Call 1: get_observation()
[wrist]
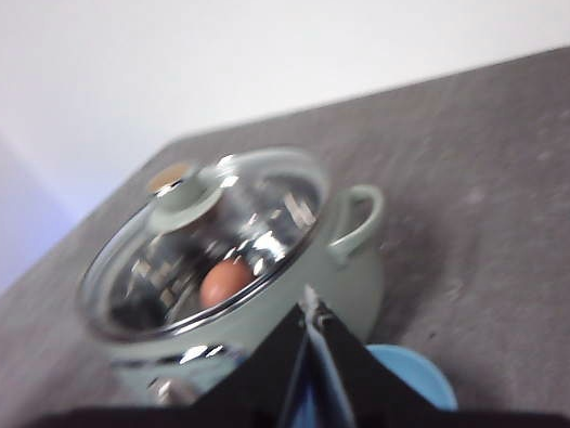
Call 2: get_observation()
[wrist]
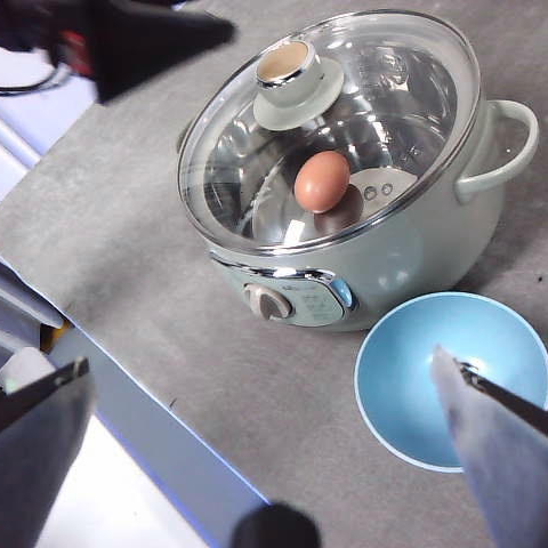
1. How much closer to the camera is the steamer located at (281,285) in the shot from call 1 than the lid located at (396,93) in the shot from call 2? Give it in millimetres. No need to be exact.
91 mm
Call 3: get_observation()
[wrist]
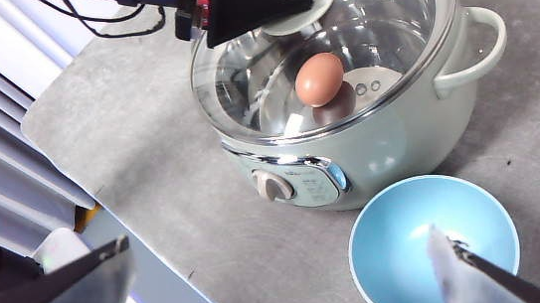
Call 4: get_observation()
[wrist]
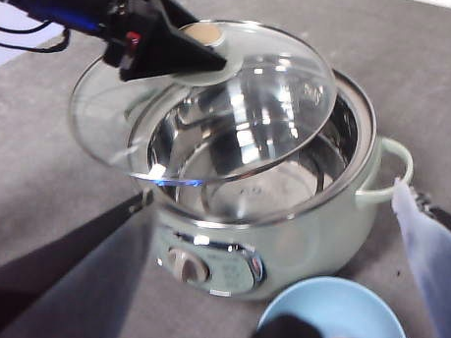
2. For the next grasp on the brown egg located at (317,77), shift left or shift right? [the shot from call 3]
right
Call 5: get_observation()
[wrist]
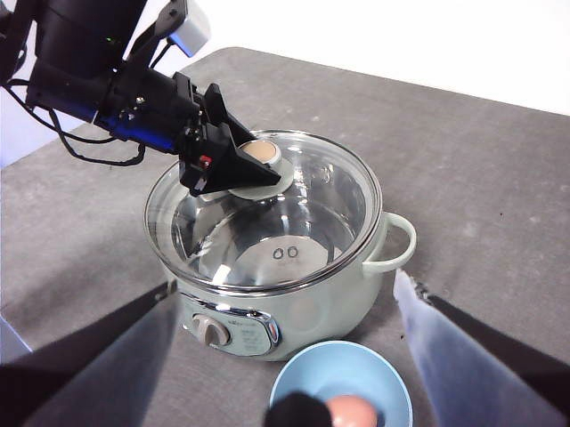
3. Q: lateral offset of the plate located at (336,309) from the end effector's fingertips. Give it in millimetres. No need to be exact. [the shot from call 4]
right: 51 mm
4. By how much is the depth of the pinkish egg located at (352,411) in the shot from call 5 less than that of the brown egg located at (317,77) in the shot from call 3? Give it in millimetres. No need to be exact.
74 mm
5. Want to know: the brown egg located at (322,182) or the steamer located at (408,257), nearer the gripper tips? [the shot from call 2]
the steamer
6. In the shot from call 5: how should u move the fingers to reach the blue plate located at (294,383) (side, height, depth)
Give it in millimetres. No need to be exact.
right: 3 mm, down: 218 mm, forward: 183 mm
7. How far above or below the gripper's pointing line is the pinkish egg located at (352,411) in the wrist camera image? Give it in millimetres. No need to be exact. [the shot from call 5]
down: 218 mm
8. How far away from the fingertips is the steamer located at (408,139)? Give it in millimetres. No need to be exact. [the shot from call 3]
238 mm
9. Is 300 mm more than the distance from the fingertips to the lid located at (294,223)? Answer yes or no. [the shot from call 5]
no
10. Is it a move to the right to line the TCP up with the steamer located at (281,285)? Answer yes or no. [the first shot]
no
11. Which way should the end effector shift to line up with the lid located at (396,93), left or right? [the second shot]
right
